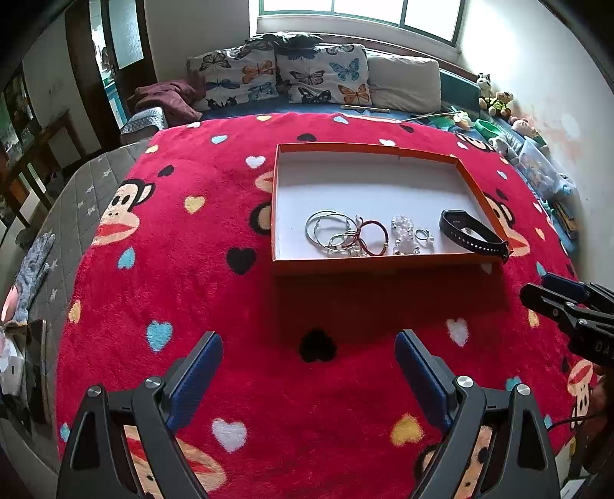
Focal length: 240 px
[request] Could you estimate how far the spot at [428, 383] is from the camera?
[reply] The spot at [428, 383] sits about 6.9 centimetres away.
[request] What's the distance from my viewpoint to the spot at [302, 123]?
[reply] About 38.5 centimetres.
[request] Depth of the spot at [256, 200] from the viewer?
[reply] Somewhere near 27.9 centimetres.
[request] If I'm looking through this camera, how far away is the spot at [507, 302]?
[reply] It's roughly 21.4 centimetres from the lens.
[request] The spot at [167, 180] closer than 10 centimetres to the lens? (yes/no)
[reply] No.
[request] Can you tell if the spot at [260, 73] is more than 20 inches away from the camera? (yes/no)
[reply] Yes.
